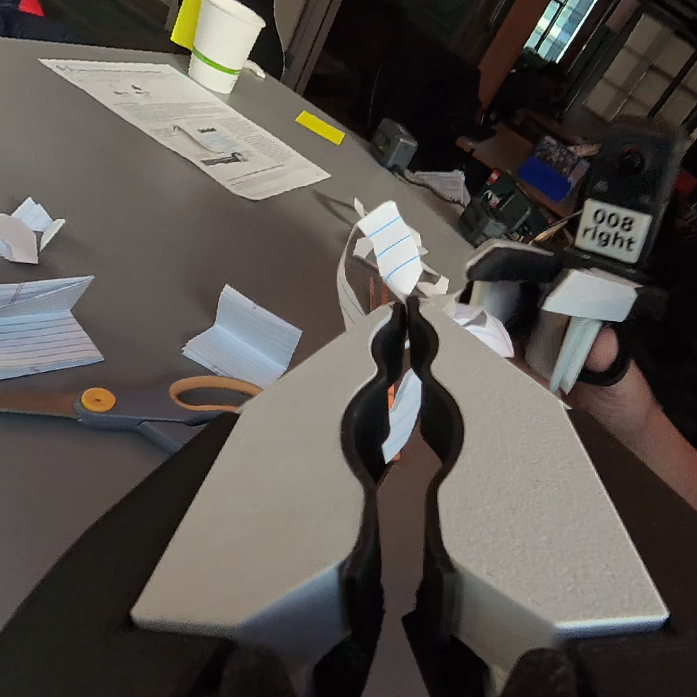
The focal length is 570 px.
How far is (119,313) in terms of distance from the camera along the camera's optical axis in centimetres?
41.4

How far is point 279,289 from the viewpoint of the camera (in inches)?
20.82

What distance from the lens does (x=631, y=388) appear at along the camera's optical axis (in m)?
0.324

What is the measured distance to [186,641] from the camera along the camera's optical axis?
0.213ft

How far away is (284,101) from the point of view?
38.48 inches

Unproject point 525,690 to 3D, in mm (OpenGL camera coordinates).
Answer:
(18, -35, -55)

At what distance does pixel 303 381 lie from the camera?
0.105 metres

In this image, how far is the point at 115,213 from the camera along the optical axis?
1.664ft

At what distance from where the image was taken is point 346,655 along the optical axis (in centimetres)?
28.9

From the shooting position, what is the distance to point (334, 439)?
9.1 cm
